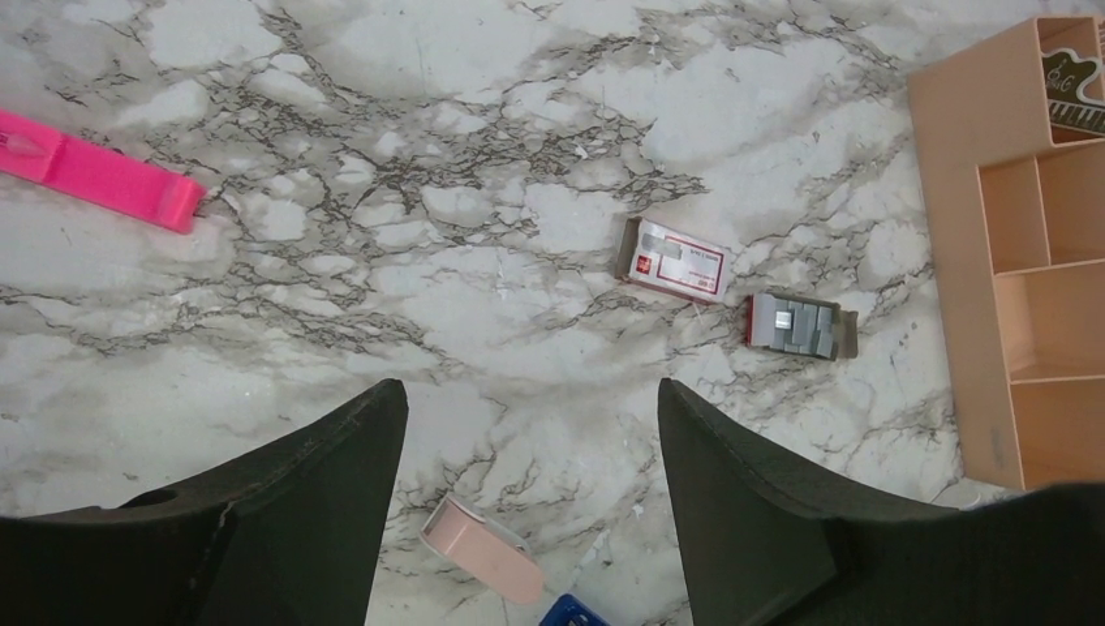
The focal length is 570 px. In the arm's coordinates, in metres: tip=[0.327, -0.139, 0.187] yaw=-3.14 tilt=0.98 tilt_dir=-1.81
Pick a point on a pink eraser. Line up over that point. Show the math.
Pink eraser: pixel (480, 549)
Going straight down, the gripper lands at: (435, 372)
Error right in the picture ≈ 0.018 m
Error up in the picture ≈ -0.088 m
Picture right, in the arm's axes = (cos(yaw), sin(yaw)) = (cos(-3.14), sin(-3.14)) = (-1.000, -0.002)
Picture up, in the arm's axes = (-sin(yaw), cos(yaw)) = (0.002, -1.000)
Move = error right · picture right + error up · picture up = 0.018 · (-1.000, -0.002) + (-0.088) · (0.002, -1.000) = (-0.018, 0.088) m
Goal = tip + move = (0.327, -0.139) + (-0.018, 0.088) = (0.309, -0.051) m
Distance to move = √((-0.018)² + 0.088²) = 0.090 m
Lined up before moving (within 0.02 m)? 0.090 ≥ 0.02, so no
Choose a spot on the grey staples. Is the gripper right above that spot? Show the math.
Grey staples: pixel (799, 327)
Going straight down, the gripper lands at: (435, 372)
Error right in the picture ≈ 0.240 m
Error up in the picture ≈ 0.028 m
Picture right, in the arm's axes = (cos(yaw), sin(yaw)) = (cos(-3.14), sin(-3.14)) = (-1.000, -0.002)
Picture up, in the arm's axes = (-sin(yaw), cos(yaw)) = (0.002, -1.000)
Move = error right · picture right + error up · picture up = 0.240 · (-1.000, -0.002) + 0.028 · (0.002, -1.000) = (-0.240, -0.028) m
Goal = tip + move = (0.327, -0.139) + (-0.240, -0.028) = (0.087, -0.167) m
Distance to move = √((-0.240)² + (-0.028)²) = 0.242 m
Lined up (within 0.02 m)? 0.242 ≥ 0.02, so no
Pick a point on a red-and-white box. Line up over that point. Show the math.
Red-and-white box: pixel (670, 261)
Going straight down, the gripper lands at: (435, 372)
Error right in the picture ≈ 0.137 m
Error up in the picture ≈ 0.066 m
Picture right, in the arm's axes = (cos(yaw), sin(yaw)) = (cos(-3.14), sin(-3.14)) = (-1.000, -0.002)
Picture up, in the arm's axes = (-sin(yaw), cos(yaw)) = (0.002, -1.000)
Move = error right · picture right + error up · picture up = 0.137 · (-1.000, -0.002) + 0.066 · (0.002, -1.000) = (-0.137, -0.066) m
Goal = tip + move = (0.327, -0.139) + (-0.137, -0.066) = (0.190, -0.205) m
Distance to move = √((-0.137)² + (-0.066)²) = 0.152 m
Lined up before moving (within 0.02 m)? 0.152 ≥ 0.02, so no
